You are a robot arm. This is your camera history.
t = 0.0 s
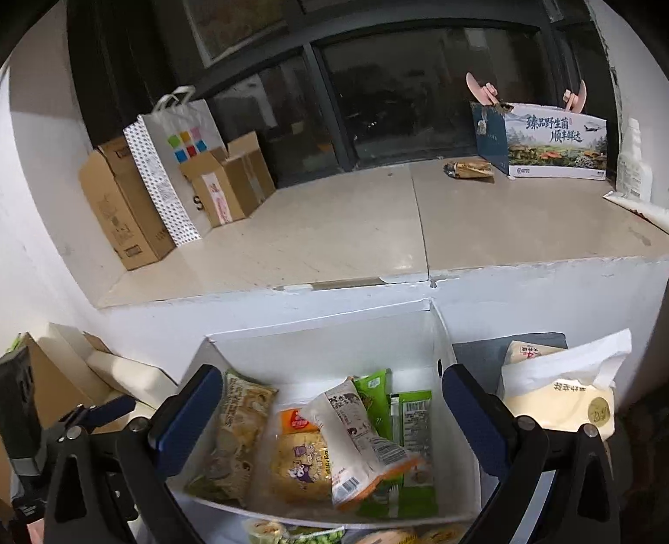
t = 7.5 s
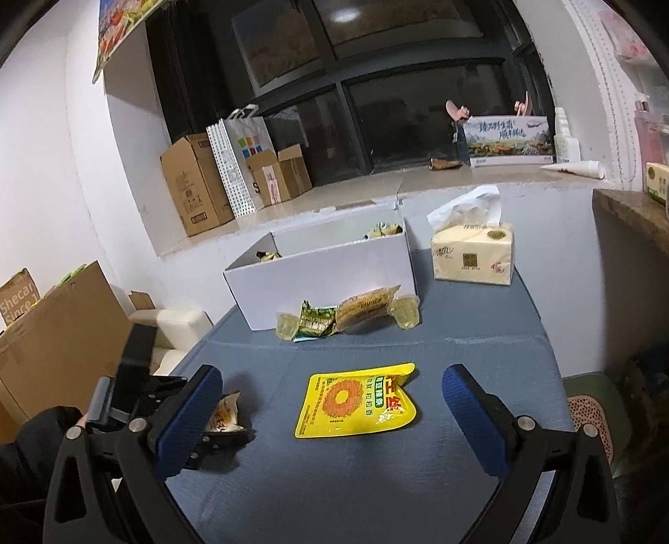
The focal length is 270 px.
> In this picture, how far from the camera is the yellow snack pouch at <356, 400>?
roughly 9.5 in
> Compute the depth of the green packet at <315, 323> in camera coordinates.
roughly 14.8 in
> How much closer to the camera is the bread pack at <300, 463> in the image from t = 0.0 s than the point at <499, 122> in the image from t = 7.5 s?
14.6 in
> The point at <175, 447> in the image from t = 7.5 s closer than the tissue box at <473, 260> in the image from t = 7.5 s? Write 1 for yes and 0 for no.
1
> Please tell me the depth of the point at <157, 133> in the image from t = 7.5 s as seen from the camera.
roughly 34.3 in
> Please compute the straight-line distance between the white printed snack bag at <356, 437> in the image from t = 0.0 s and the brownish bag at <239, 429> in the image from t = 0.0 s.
roughly 5.9 in
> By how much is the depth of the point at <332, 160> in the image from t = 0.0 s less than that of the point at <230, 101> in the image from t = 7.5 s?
16.2 in
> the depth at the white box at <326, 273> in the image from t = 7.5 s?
roughly 14.6 in
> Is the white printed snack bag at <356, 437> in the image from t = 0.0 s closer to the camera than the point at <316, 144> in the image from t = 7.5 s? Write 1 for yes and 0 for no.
1
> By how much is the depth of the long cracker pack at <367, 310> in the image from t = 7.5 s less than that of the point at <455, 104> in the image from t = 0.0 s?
9.9 in
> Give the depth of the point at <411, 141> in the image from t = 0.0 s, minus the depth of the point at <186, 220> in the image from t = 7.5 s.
-12.1 in
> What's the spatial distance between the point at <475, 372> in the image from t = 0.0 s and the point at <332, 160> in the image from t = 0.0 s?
roughly 27.8 in
